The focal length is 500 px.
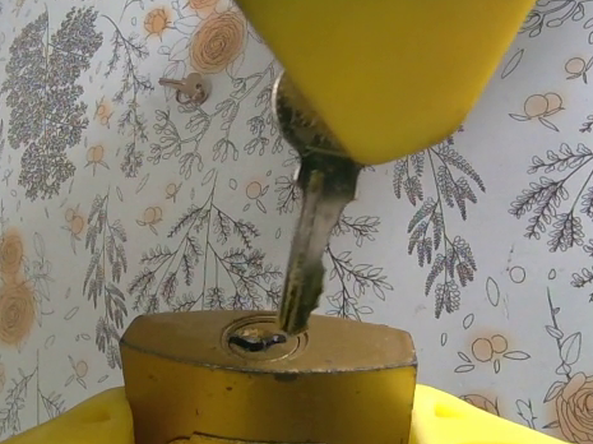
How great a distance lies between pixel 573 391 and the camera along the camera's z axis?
0.18 m

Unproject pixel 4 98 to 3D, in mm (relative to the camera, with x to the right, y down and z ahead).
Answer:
(-227, -96, 374)

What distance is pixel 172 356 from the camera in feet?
0.25

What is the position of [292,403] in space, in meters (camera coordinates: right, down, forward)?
(-0.001, 0.027, 0.072)

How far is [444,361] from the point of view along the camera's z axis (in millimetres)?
201

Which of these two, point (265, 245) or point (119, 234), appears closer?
point (265, 245)

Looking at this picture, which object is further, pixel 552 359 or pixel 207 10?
pixel 207 10

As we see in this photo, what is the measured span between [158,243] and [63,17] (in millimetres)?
209

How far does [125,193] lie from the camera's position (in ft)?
0.97

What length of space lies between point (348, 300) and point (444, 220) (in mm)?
54

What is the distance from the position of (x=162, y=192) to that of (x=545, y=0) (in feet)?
0.68

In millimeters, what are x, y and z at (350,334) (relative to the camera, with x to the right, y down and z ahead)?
(9, 19, 83)

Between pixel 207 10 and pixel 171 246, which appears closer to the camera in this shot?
pixel 171 246

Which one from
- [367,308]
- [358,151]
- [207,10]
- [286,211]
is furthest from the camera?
[207,10]

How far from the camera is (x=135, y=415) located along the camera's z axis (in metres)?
0.08

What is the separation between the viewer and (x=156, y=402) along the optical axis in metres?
0.08

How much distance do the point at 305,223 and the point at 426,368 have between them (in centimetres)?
15.0

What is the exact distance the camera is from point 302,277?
7.8cm

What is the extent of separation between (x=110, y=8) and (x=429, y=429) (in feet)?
1.16

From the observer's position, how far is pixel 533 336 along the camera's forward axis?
190mm

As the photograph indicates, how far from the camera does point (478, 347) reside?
197 millimetres

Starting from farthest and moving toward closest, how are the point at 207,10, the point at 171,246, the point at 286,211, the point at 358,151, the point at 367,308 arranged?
the point at 207,10 → the point at 171,246 → the point at 286,211 → the point at 367,308 → the point at 358,151
